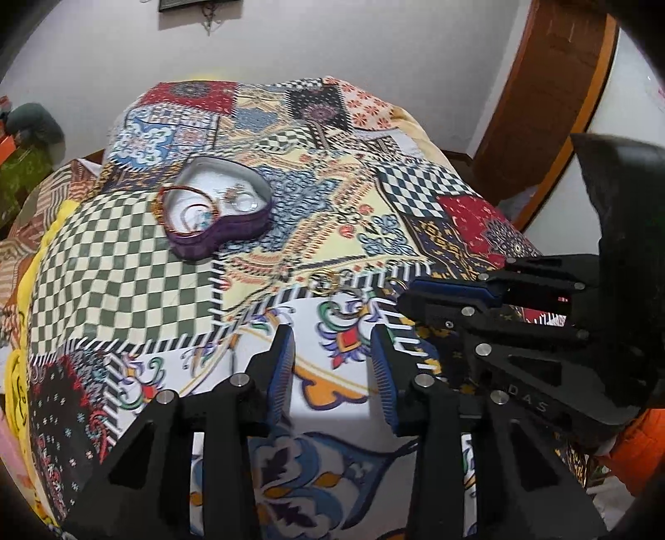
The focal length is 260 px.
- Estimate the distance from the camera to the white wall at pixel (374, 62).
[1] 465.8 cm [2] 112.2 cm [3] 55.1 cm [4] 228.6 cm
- [2]
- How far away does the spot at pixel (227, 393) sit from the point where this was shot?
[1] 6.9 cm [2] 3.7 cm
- [1]
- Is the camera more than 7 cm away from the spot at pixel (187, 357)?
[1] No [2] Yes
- [2]
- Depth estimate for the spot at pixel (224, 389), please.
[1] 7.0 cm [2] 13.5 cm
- [1]
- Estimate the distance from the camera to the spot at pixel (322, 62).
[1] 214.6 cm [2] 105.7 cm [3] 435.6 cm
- [2]
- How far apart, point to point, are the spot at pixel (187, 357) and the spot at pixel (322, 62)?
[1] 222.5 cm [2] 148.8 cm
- [2]
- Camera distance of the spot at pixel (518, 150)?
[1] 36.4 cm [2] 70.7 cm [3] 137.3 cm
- [3]
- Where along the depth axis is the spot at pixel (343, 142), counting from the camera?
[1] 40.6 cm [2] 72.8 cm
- [1]
